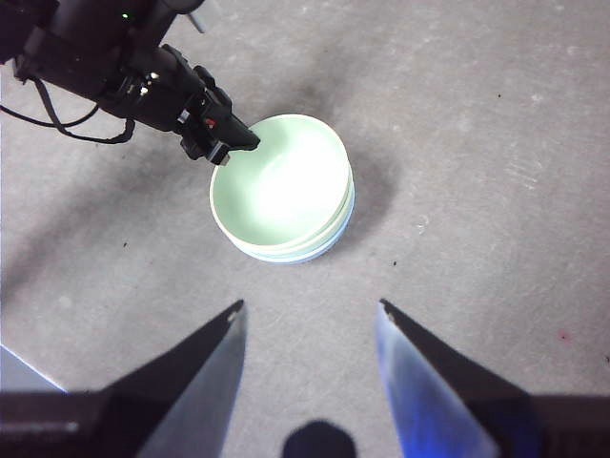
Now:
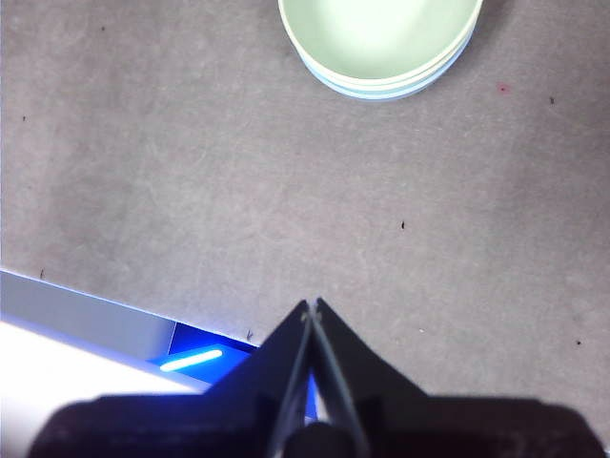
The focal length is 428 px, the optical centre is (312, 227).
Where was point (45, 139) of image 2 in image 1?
[137, 268]
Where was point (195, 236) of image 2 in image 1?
[248, 397]
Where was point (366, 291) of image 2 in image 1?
out of view
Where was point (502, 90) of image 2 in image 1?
[564, 336]
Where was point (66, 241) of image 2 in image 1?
[121, 368]
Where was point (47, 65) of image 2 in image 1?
[162, 207]
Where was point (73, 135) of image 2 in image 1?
[164, 270]
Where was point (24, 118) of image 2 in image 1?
[125, 244]
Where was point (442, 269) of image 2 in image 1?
out of view
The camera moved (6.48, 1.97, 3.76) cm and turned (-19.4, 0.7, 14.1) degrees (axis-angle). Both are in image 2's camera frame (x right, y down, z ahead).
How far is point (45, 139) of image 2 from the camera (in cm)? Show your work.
Same point in image 1: (137, 268)
Lens distortion: small
Corrected for the turn = (137, 268) rotated by (19.4, -0.7, -14.1) degrees = (127, 166)
Shift in x = 127 − 45 = 82 px
Pixels from centre = 127 − 312 = -185 px
Depth = (focal length × move right − pixels from centre × move ahead) / shift = (428 × 6.48 − (-185) × 3.76) / 82 = (2773.44 − (-695.6)) / 82 = 3469.04 / 82 = 42.3 cm
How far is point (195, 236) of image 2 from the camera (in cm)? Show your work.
Same point in image 1: (248, 397)
Lens distortion: small
Corrected for the turn = (248, 397) rotated by (19.4, -0.7, -14.1) degrees = (271, 255)
Shift in x = 271 − 195 = 76 px
Pixels from centre = 271 − 312 = -41 px
Depth = (focal length × move right − pixels from centre × move ahead) / shift = (428 × 6.48 − (-41) × 3.76) / 76 = (2773.44 − (-154.16)) / 76 = 2927.6 / 76 = 38.5 cm
